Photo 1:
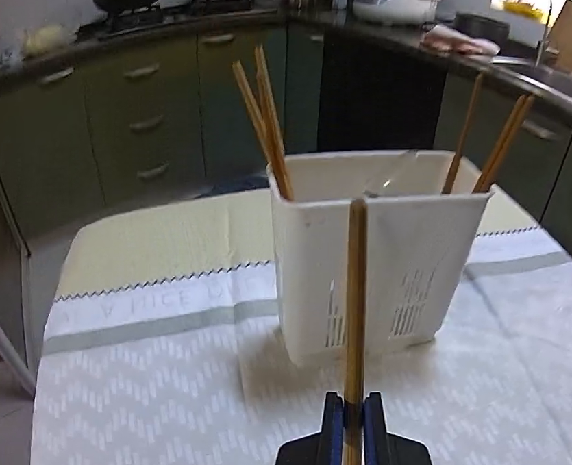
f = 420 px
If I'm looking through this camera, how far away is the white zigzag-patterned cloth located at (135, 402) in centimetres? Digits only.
30.8
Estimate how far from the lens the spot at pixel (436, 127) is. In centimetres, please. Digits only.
115.2
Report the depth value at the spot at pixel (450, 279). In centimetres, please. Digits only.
30.0
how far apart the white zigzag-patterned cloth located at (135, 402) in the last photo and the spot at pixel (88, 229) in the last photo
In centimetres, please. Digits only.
28.1
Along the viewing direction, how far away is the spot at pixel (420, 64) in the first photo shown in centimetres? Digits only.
112.5
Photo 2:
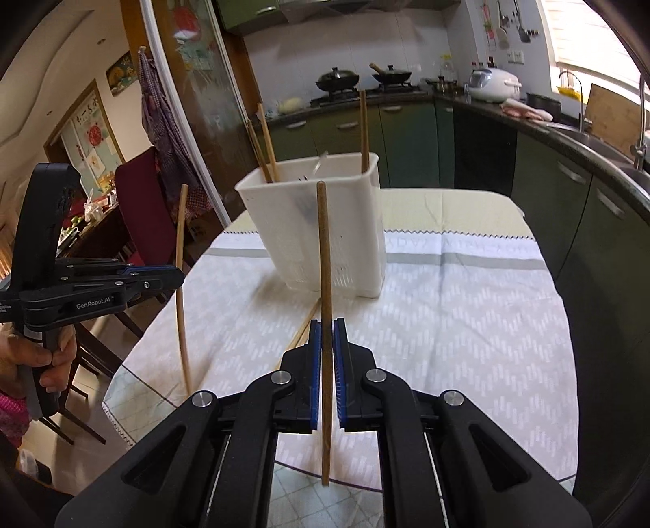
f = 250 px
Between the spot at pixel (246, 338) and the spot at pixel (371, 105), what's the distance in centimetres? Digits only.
162.1
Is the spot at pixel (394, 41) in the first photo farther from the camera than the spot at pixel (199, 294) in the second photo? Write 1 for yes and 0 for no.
1
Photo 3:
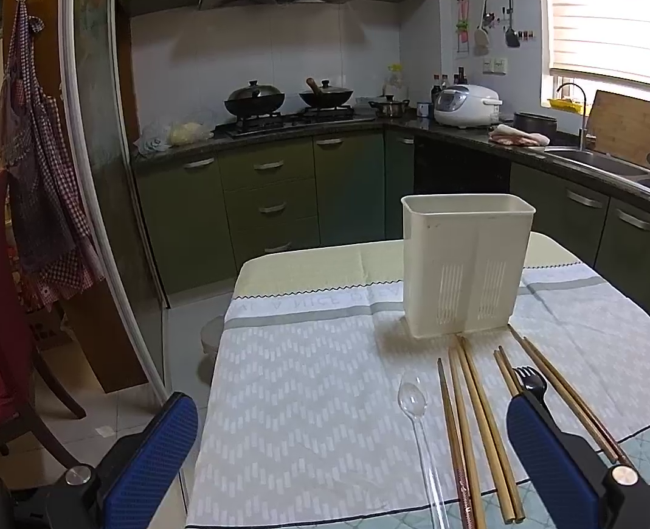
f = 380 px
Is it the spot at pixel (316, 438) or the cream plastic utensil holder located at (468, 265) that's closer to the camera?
spot at pixel (316, 438)
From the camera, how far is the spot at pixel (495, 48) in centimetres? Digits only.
163.8
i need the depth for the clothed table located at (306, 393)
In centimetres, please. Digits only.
37.1
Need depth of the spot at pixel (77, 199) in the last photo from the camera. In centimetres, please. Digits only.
97.0
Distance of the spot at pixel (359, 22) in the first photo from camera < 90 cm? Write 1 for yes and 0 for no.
0
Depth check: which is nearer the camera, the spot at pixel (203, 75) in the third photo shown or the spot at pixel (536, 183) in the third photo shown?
spot at pixel (536, 183) in the third photo shown
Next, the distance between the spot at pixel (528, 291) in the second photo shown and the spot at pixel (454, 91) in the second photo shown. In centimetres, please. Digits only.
193.0
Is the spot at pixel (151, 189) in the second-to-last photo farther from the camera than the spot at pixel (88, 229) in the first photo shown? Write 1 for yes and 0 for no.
1
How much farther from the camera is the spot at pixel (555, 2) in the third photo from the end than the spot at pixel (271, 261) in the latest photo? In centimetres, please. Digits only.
51.4
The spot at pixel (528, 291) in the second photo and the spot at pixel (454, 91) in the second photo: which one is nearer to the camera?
spot at pixel (528, 291) in the second photo
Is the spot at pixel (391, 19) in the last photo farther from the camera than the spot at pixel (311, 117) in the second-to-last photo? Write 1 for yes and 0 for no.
1
